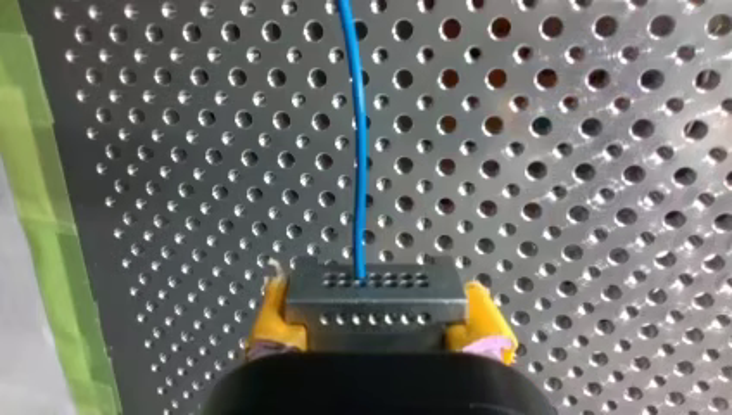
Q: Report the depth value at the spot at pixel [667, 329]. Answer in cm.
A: 25.4
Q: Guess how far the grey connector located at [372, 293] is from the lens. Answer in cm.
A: 12.9
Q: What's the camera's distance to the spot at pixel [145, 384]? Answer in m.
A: 0.361
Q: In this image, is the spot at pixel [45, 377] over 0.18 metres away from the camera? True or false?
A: True.
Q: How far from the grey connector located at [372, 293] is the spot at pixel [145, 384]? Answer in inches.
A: 11.6
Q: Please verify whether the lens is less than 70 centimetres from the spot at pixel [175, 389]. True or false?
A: True.
